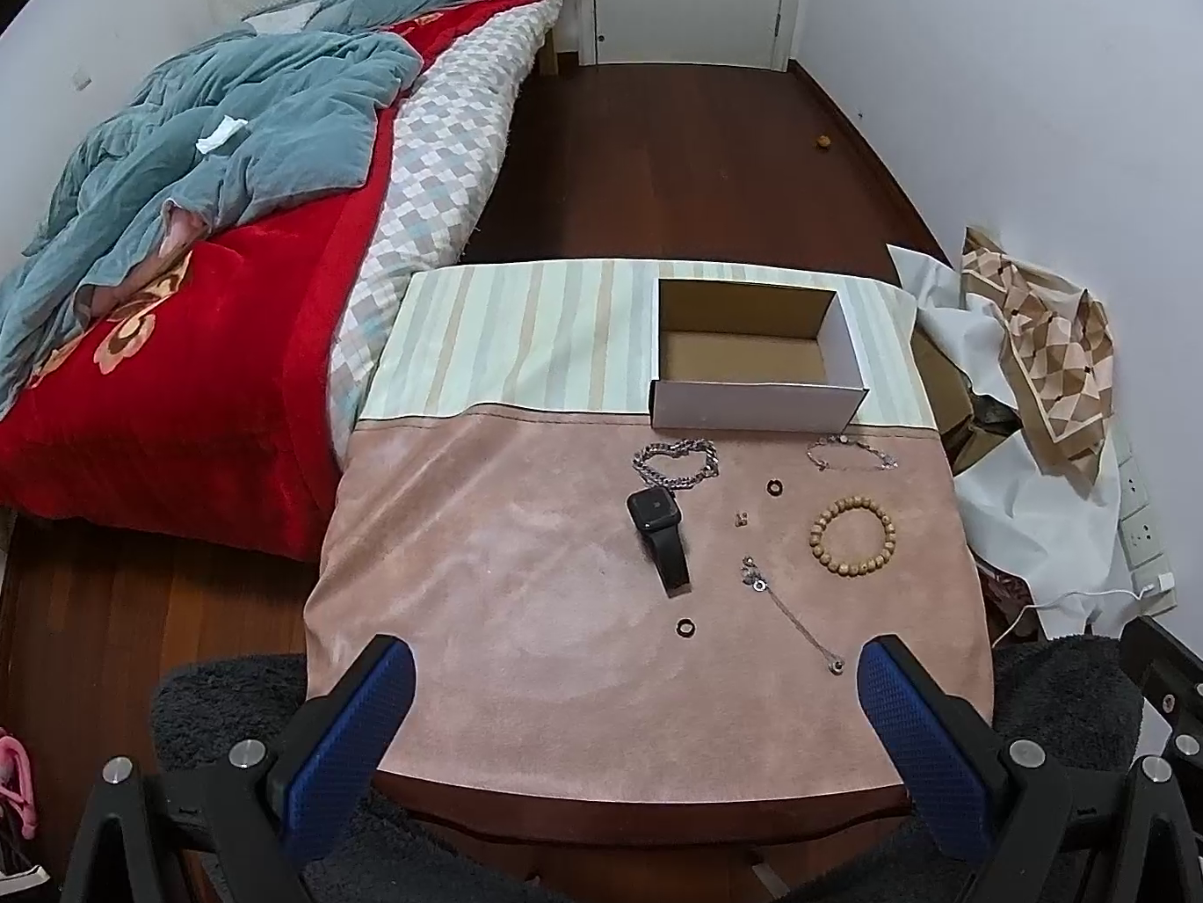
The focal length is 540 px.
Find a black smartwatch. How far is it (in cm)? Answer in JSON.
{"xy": [660, 530], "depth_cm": 38.3}
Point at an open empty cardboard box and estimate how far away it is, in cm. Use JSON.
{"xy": [752, 363], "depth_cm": 50.6}
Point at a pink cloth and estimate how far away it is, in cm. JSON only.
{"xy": [497, 587], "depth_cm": 40.5}
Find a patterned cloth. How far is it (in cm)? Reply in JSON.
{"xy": [1042, 359], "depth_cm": 73.9}
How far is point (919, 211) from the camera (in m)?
1.232
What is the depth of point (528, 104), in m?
1.643
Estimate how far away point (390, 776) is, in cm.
33.2
